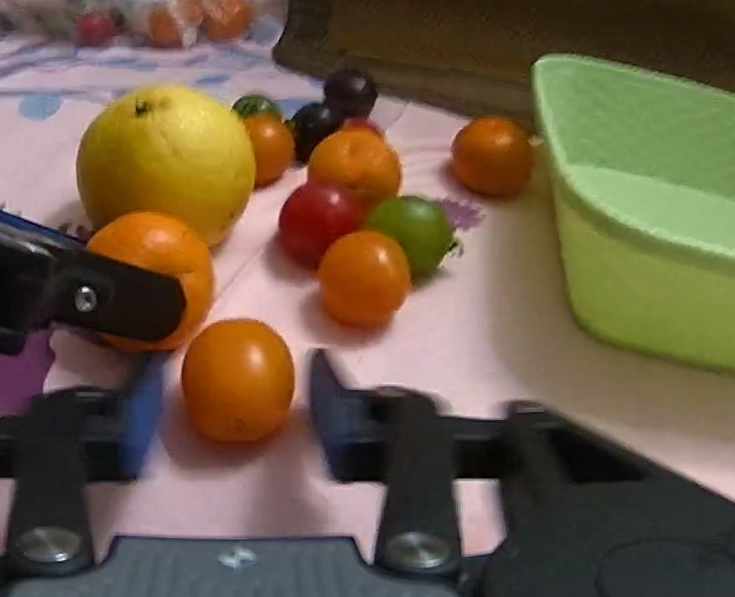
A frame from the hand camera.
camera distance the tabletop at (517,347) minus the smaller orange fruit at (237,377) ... 51 mm
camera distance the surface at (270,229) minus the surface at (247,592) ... 182 mm
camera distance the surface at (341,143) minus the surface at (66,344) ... 55 mm
